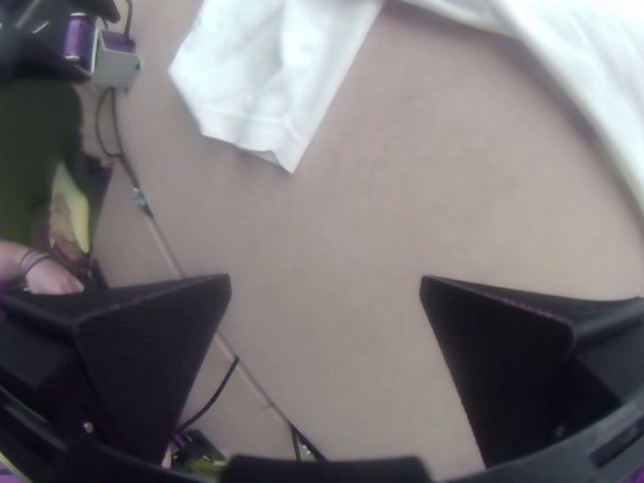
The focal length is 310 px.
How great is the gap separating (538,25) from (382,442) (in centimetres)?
35.8

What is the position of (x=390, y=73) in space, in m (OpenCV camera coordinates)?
(0.044, -0.107, 0.173)

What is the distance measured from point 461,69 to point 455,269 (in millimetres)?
127

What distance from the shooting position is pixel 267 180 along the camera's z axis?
0.239 meters

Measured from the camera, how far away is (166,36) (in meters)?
0.268

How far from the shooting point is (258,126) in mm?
209

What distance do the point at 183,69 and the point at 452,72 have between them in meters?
0.233

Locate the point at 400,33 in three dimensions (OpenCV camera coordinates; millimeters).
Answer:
(51, -134, 162)

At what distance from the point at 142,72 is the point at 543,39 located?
422 mm

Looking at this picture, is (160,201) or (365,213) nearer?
(365,213)

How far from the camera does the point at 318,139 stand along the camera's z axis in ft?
0.688

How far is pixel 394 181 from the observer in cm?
19.1

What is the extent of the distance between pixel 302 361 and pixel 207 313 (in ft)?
0.647

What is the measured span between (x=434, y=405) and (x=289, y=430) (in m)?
0.184

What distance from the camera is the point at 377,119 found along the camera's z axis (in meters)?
0.186

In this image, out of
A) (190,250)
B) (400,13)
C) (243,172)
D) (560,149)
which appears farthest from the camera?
(190,250)

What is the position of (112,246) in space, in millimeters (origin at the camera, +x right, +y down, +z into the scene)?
(-354, 19, 433)

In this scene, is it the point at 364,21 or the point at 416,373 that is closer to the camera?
the point at 364,21

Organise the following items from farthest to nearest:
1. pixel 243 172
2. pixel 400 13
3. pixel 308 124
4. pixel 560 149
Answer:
1. pixel 243 172
2. pixel 308 124
3. pixel 400 13
4. pixel 560 149

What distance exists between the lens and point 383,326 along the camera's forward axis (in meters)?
0.220

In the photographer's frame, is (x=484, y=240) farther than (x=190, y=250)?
No

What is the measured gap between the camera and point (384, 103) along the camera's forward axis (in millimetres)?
181

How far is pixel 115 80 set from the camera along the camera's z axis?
30.6 cm
